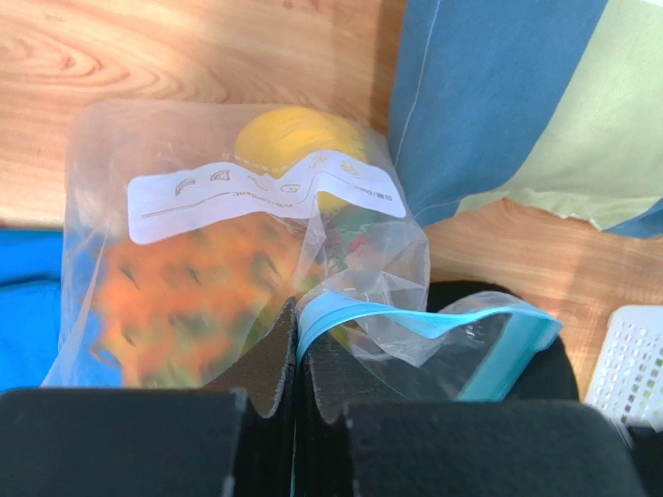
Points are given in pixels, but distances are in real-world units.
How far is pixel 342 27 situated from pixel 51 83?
207mm

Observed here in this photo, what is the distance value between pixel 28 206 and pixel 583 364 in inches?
21.10

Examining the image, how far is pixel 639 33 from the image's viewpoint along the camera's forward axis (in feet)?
0.83

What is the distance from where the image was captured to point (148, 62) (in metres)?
0.29

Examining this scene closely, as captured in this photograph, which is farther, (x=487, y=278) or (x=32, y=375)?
(x=487, y=278)

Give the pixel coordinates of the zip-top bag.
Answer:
[197, 249]

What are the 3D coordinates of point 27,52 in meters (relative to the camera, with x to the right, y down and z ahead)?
(-0.192, -0.123, 0.268)

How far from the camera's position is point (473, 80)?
271 mm

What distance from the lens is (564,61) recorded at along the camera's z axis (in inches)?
10.21

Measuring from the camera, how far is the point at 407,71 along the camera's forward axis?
0.932 feet

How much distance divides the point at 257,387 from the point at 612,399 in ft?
1.64

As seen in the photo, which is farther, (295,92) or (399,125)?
(295,92)

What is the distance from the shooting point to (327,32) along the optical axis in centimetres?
33.5

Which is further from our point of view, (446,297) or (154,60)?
(446,297)

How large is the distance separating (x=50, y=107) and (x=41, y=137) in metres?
0.02

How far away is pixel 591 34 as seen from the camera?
0.25 metres

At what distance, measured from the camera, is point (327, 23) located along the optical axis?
1.096 ft

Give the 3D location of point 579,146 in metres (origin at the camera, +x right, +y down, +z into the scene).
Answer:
(0.154, -0.063, 0.289)
